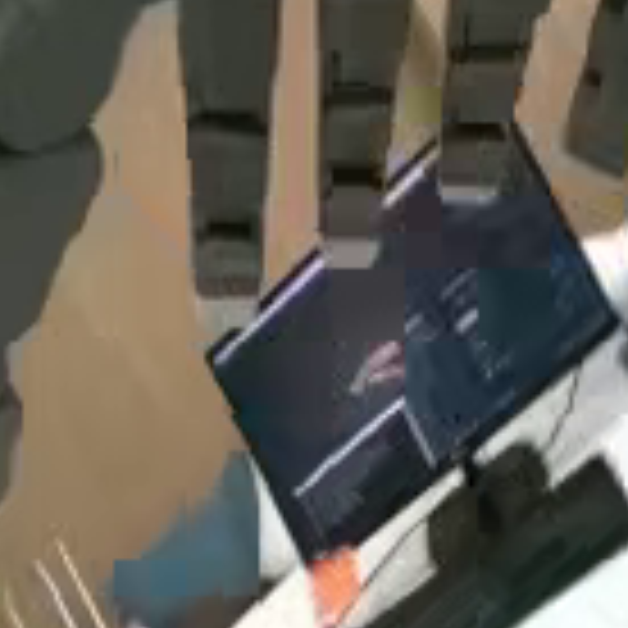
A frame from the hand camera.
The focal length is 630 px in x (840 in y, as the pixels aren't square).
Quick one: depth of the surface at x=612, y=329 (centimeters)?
86.6
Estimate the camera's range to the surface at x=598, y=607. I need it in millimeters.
627
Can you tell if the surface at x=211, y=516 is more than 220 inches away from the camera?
no
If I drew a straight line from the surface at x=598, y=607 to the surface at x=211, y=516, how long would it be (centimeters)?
196.9
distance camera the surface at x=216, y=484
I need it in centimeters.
249.8
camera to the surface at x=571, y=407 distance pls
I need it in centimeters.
99.5
